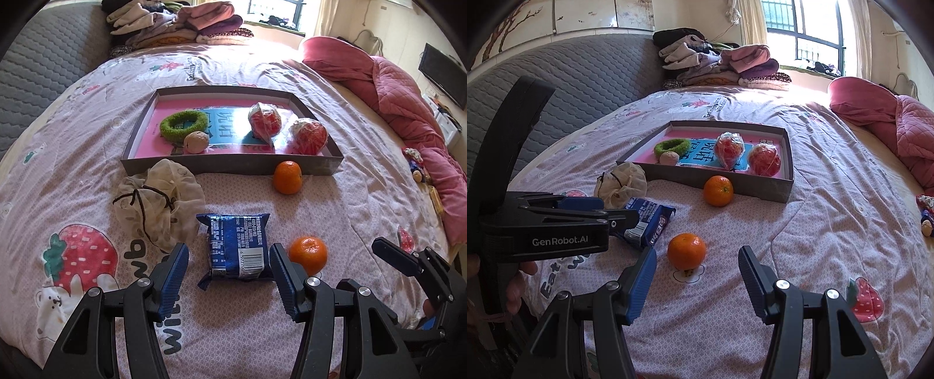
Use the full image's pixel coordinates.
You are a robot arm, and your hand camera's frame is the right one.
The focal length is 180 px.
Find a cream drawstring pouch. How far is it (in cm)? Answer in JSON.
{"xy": [621, 181], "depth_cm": 24.1}
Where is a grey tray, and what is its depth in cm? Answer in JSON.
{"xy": [758, 187], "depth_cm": 23.3}
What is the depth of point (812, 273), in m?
0.145
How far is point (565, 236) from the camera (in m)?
0.074
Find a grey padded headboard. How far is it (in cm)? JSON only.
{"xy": [569, 87], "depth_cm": 55.3}
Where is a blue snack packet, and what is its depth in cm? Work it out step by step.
Pixel: (648, 222)
Edge pixels: (628, 243), (655, 203)
Span in the image = sqrt((655 - 628)^2 + (243 - 203)^2) = 48 px
True span: about 5.5 cm
Depth = focal length * true span / span in the image = 180 * 5.5 / 48 = 20.6 cm
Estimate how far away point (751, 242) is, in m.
0.187
